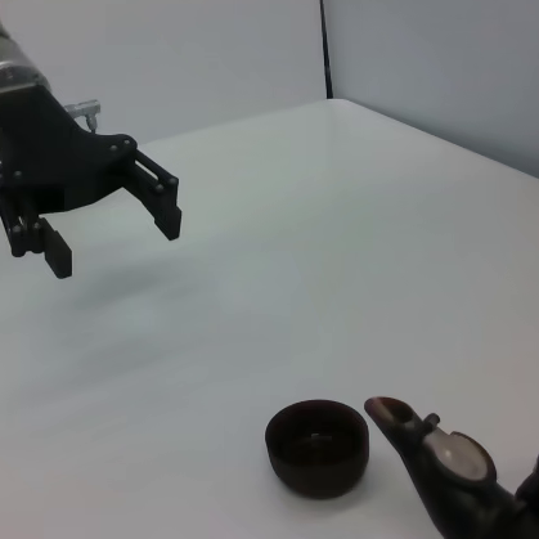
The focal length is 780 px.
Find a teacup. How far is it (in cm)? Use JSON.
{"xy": [317, 444], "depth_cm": 39.9}
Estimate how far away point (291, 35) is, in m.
0.94
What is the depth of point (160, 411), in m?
0.46
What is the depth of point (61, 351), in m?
0.54
